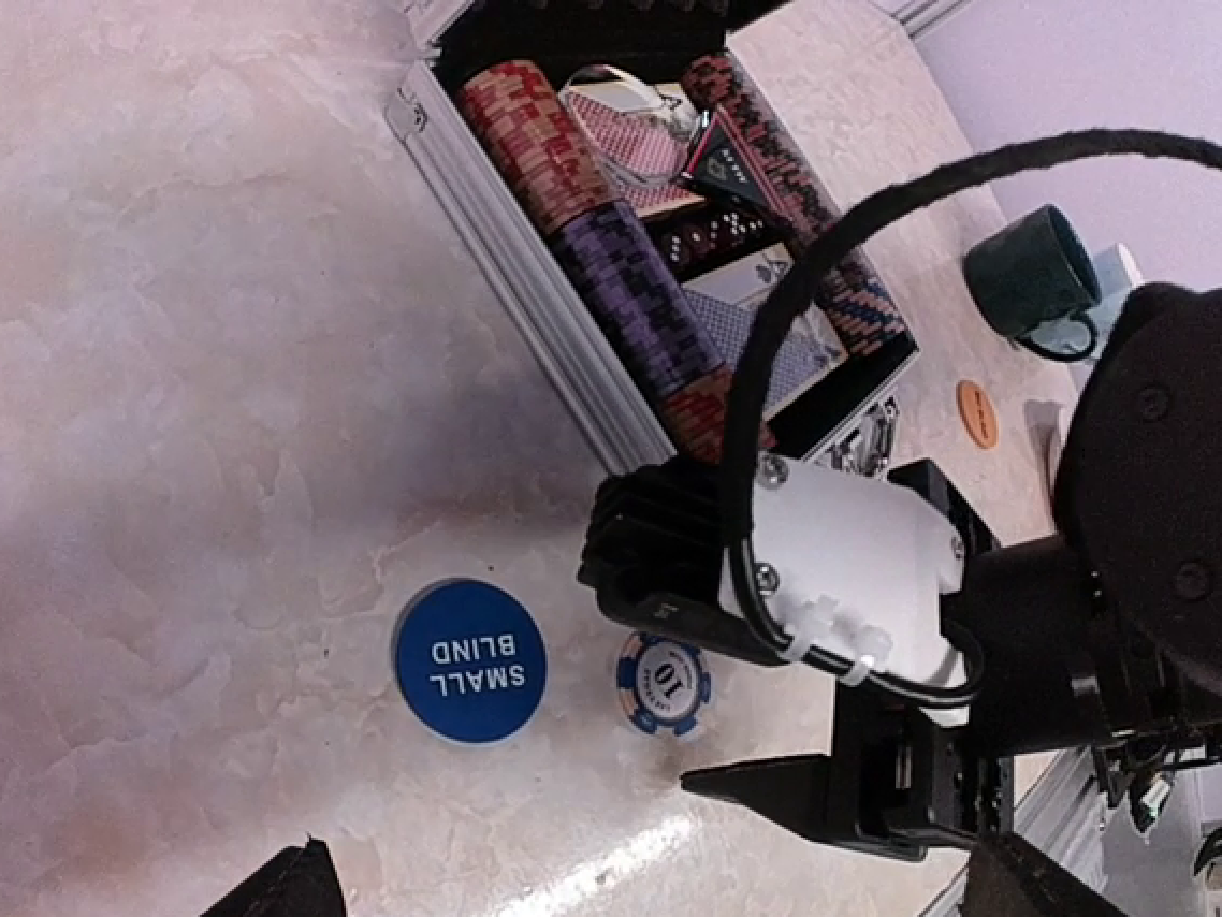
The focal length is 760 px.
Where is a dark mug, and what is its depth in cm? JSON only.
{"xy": [1031, 278], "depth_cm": 49.7}
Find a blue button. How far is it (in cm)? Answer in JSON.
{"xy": [469, 645], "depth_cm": 22.0}
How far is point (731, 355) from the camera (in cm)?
29.6
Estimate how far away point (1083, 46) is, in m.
0.609
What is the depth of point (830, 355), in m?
0.340
